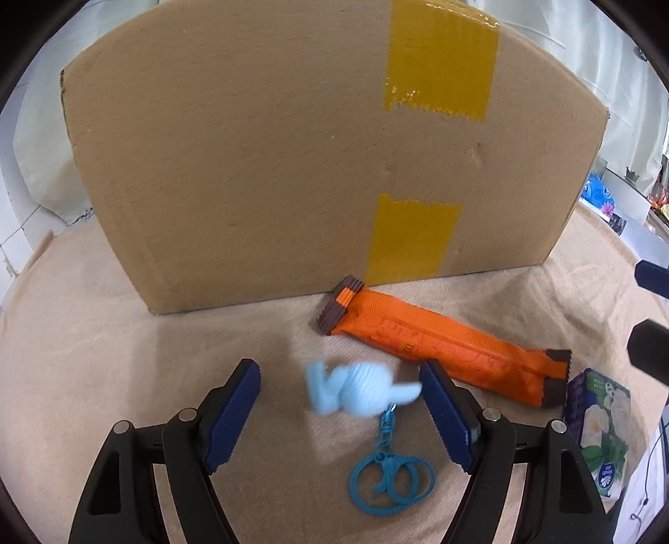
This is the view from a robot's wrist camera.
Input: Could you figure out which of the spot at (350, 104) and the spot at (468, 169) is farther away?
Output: the spot at (468, 169)
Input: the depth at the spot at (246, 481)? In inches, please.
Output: 3 inches
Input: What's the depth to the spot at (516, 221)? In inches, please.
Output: 5 inches
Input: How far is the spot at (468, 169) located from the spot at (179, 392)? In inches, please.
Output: 7 inches
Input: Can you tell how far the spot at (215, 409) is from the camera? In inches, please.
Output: 3 inches
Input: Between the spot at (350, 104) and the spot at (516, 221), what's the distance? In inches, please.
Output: 5 inches
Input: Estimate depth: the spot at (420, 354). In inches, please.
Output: 4 inches
